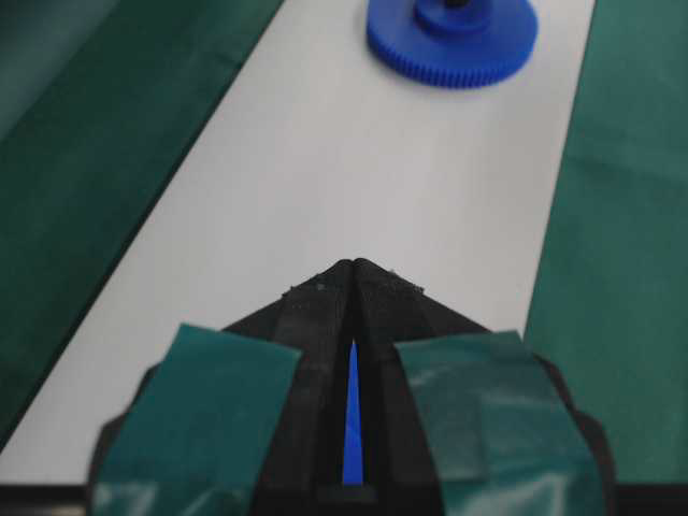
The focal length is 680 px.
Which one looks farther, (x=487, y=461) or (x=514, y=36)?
(x=514, y=36)

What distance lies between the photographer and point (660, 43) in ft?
1.64

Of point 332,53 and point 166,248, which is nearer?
point 166,248

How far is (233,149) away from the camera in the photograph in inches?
16.36

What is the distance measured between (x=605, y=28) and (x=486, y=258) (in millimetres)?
245

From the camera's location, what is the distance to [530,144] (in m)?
0.43

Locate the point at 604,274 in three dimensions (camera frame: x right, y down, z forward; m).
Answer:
(0.150, 0.012, 0.377)

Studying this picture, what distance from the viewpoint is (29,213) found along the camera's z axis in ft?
1.26

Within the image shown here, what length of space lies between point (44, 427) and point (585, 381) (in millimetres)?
259

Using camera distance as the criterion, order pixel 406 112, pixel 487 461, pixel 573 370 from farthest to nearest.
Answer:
pixel 406 112 → pixel 573 370 → pixel 487 461

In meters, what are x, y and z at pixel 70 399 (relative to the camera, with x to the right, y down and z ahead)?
(-0.122, 0.068, 0.318)

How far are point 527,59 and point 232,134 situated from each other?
21.2 centimetres

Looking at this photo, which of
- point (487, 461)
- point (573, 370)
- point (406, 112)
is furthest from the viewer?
point (406, 112)

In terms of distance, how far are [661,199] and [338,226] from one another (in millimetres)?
198

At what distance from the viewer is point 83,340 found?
33.6 centimetres

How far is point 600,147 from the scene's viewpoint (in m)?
0.43

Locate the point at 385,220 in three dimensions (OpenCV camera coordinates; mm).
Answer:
(30, -18, 387)

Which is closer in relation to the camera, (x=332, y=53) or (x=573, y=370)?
(x=573, y=370)

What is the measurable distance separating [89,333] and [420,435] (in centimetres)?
29.5

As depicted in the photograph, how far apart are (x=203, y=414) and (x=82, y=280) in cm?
30.9

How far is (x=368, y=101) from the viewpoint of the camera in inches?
17.51

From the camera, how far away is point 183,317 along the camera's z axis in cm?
34.6

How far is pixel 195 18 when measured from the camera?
0.49 meters
